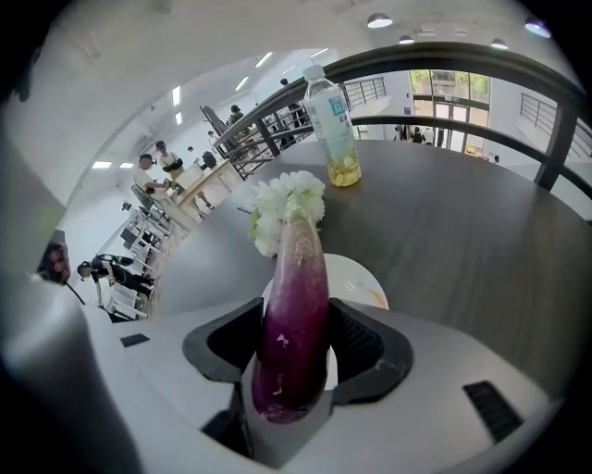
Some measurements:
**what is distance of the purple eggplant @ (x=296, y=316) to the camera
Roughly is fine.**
The purple eggplant @ (x=296, y=316) sits about 85 mm away.

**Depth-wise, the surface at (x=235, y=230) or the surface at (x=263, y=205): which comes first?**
It's the surface at (x=263, y=205).

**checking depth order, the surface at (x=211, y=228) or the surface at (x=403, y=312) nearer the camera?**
the surface at (x=403, y=312)

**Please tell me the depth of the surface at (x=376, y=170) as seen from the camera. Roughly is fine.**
Estimated at 258 mm.

